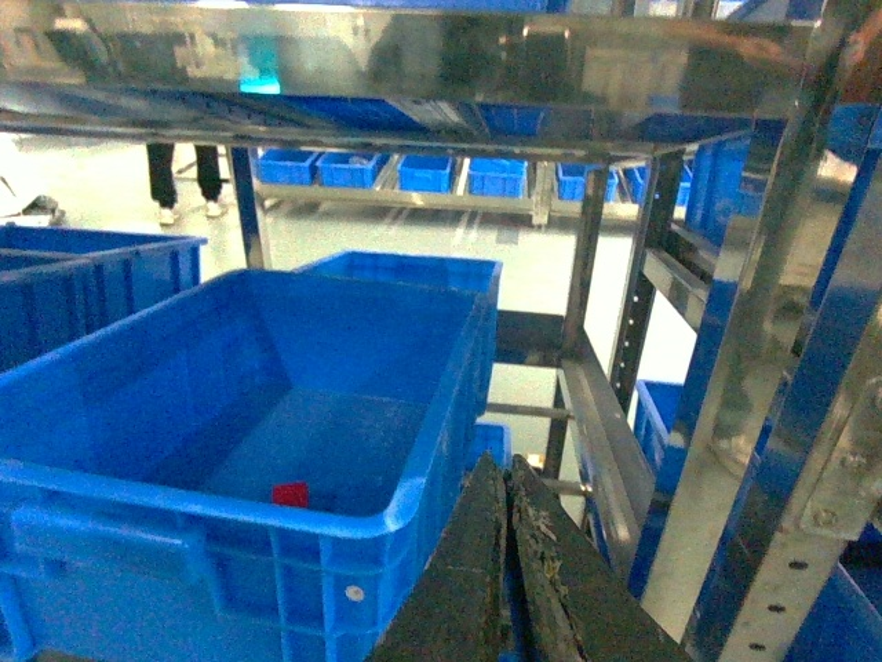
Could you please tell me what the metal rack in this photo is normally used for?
It is normally used for storing and organising items on shelves.
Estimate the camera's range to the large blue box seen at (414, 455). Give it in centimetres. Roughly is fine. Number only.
33
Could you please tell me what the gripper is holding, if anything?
The gripper doesn't appear to be holding anything.
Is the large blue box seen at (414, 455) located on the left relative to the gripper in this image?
Yes
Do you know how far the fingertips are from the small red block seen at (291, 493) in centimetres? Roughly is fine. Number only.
45
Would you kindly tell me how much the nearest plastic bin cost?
I'm sorry, but the photo can't show how much the bin cost.
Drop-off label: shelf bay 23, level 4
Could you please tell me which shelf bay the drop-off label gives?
Shelf bay 23.
